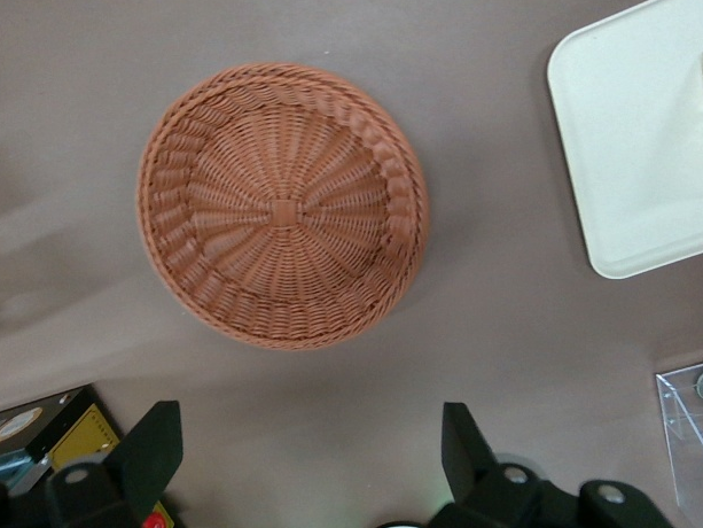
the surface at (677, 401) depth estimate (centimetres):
55.7
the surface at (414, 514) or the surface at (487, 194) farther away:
surface at (414, 514)
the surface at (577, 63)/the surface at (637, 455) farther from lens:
surface at (637, 455)
